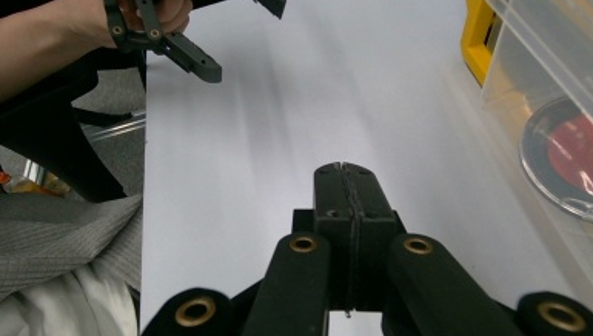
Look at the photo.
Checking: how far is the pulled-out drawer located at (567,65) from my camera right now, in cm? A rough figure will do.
approximately 20 cm
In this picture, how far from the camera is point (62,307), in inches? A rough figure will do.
approximately 13 in
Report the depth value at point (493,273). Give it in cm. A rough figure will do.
approximately 24 cm
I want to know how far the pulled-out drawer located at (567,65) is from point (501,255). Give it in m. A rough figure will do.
approximately 0.13 m
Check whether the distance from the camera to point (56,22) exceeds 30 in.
nope
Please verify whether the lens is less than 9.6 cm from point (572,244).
nope
